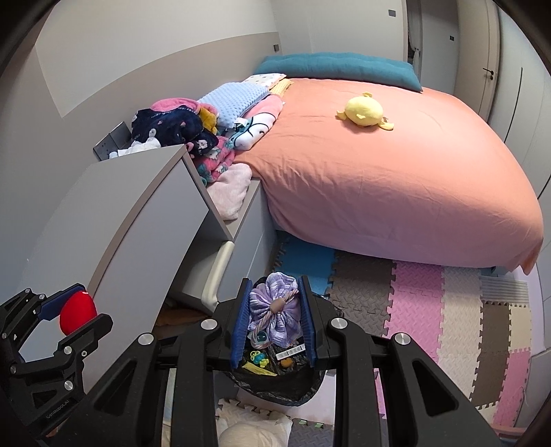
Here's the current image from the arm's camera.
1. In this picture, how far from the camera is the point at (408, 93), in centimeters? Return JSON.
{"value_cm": 109.0}
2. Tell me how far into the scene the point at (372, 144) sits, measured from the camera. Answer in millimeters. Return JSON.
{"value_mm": 724}
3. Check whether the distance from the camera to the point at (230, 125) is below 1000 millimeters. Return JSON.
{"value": true}
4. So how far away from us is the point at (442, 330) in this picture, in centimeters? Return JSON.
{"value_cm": 65.2}
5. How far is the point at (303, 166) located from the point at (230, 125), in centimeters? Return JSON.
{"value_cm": 33.9}
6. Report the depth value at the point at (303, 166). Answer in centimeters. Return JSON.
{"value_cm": 70.8}
